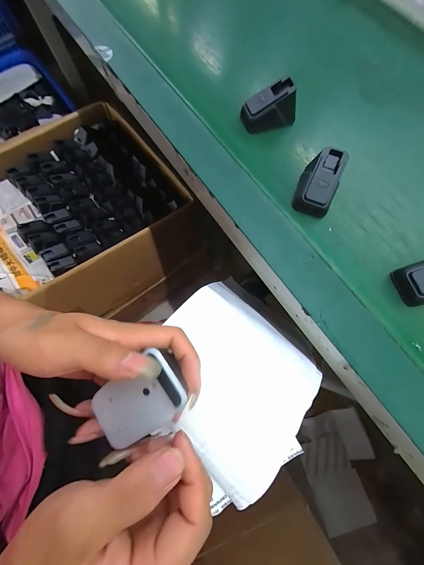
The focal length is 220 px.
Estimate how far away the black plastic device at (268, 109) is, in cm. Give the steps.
Opposite edges: (280, 79), (279, 128)
Actual size ≈ 6.3 cm
Size in the image = √((280 − 279)² + (128 − 79)²) = 49 px
Distance = focal length × actual size ÷ size in the image = 220 × 6.3 ÷ 49 = 28.3 cm
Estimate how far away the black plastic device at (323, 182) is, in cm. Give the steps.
Opposite edges: (332, 148), (307, 214)
Actual size ≈ 8.2 cm
Size in the image = √((332 − 307)² + (214 − 148)²) = 71 px
Distance = focal length × actual size ÷ size in the image = 220 × 8.2 ÷ 71 = 25.4 cm
